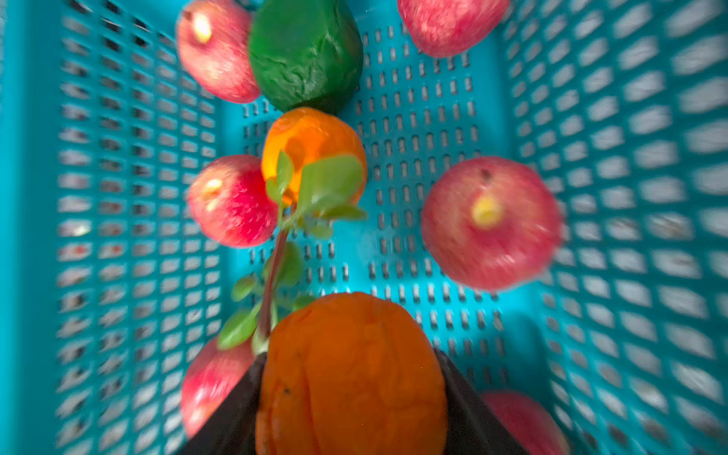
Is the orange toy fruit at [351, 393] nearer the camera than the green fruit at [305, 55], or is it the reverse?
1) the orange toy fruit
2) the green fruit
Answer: 1) the orange toy fruit
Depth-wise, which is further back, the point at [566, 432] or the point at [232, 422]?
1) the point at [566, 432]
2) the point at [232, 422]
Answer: 1) the point at [566, 432]
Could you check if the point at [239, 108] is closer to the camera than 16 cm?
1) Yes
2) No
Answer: 2) No
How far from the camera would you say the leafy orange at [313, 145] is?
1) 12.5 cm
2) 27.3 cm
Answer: 1) 12.5 cm
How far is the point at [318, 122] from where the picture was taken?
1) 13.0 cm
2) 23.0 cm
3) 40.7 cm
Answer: 1) 13.0 cm
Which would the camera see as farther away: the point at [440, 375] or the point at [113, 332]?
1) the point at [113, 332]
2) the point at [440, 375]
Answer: 1) the point at [113, 332]
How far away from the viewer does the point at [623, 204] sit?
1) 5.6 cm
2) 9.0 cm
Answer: 2) 9.0 cm
